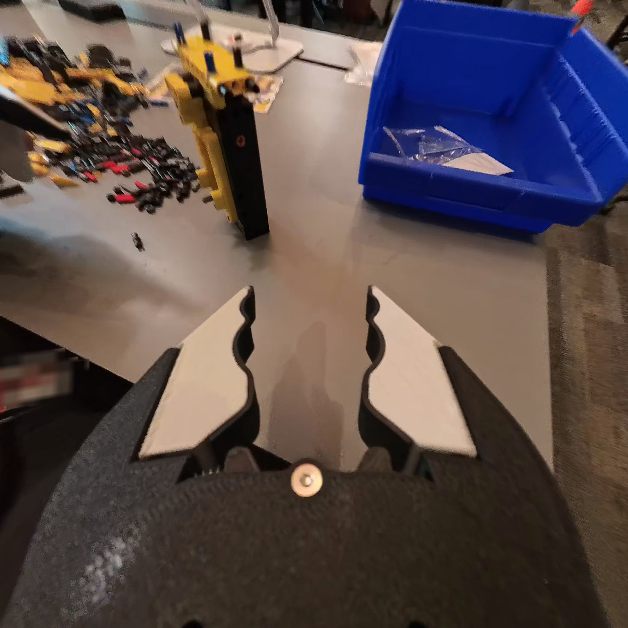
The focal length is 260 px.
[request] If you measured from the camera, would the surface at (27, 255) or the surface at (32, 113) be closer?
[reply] surface at (32, 113)
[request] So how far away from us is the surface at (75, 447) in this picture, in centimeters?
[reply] 24.6
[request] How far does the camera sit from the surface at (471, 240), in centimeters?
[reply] 26.1
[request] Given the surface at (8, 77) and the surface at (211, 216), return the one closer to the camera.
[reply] surface at (211, 216)
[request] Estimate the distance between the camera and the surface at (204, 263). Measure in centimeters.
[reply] 23.0
